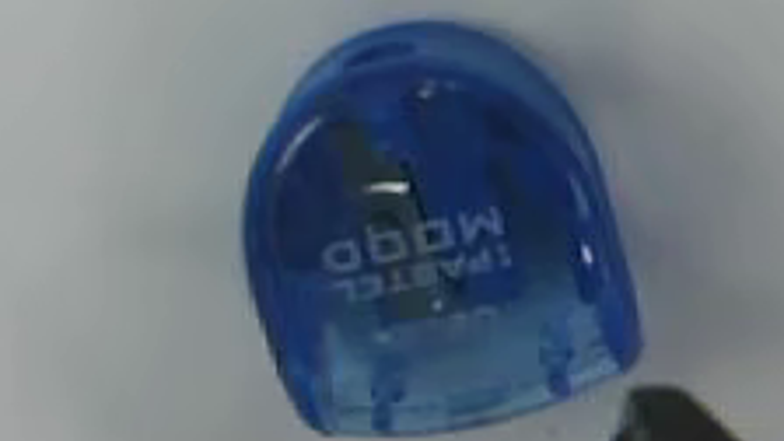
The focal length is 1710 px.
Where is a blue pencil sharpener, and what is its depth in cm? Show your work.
Pixel: (439, 274)
Edge pixels: (251, 275), (599, 180)
Size in pixels = sqrt((599 - 251)^2 + (275 - 180)^2) = 361 px
Actual size: about 3.6 cm
Distance = focal length * actual size / size in pixels = 1710 * 3.6 / 361 = 17.1 cm
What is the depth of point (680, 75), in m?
0.178
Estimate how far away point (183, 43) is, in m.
0.184
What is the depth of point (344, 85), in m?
0.165
